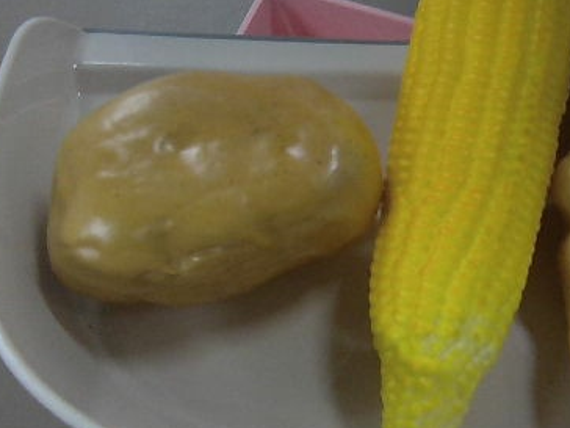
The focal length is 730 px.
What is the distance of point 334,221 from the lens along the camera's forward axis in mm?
190

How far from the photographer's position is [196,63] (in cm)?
24.4

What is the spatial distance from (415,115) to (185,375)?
97 millimetres

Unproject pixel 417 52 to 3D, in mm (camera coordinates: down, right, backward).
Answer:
(-47, 38, -210)

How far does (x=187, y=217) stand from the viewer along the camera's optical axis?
184 millimetres

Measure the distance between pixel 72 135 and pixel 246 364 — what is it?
0.078 metres

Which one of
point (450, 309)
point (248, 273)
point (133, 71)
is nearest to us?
point (450, 309)

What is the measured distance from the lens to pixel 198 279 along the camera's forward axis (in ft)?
0.632

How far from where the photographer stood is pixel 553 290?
20.3 cm

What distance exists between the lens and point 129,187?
0.607 ft

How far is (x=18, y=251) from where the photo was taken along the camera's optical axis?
0.204m

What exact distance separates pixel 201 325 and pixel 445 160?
0.084 metres

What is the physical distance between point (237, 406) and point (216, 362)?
14 millimetres

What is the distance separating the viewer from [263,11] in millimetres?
405

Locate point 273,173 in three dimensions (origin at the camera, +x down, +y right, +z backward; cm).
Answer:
(-1.0, -0.3, -18.3)

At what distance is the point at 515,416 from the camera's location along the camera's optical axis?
0.194 m

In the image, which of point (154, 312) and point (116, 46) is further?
point (116, 46)

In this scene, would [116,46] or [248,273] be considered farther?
[116,46]

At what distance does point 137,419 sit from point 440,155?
0.105 meters

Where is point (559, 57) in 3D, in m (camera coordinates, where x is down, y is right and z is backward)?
(-0.044, 0.076, -0.198)

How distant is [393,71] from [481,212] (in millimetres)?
69

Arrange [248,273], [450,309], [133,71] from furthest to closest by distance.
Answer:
[133,71], [248,273], [450,309]

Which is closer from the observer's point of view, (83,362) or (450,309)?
(450,309)
